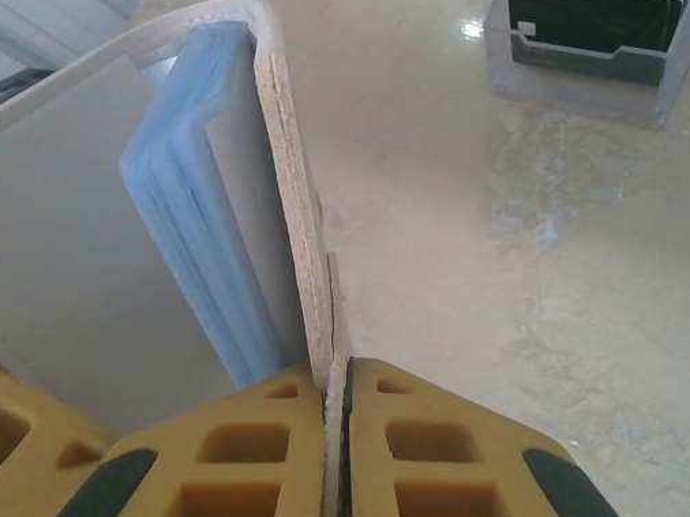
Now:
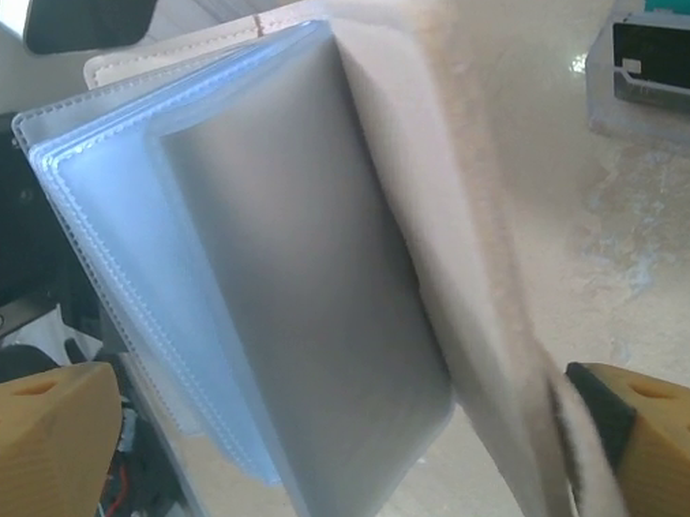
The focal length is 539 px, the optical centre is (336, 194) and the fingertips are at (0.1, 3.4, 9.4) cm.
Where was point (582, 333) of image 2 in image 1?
[499, 293]
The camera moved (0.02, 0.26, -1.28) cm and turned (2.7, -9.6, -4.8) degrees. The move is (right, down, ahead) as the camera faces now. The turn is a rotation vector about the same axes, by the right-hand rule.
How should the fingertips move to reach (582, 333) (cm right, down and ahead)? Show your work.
Match in image 1: (499, 293)
Lens distortion: small, but there's too little parallax to triangulate reliably
Depth by eye ≈ 29.7 cm
Right of the camera ≈ 13.7 cm
Down from the camera ≈ 7.7 cm
Offset = (right, down, depth) − fingertips = (13.7, 7.7, 29.7) − (0.1, 3.4, 9.4) = (13.6, 4.3, 20.3) cm
Between the fingers? no
